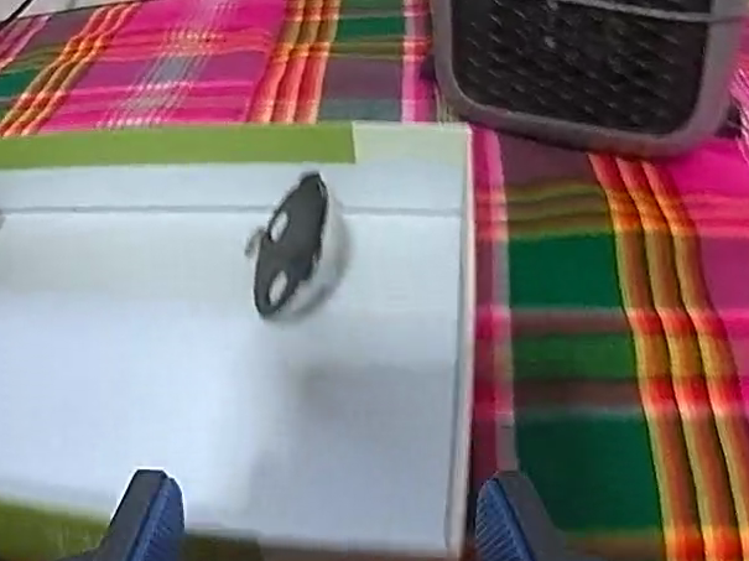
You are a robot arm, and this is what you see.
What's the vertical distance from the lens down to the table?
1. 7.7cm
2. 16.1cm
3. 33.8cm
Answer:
2
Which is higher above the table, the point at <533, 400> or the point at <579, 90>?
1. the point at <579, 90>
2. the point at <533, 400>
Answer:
1
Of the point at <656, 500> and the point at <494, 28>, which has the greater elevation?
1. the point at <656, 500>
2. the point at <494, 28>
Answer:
2
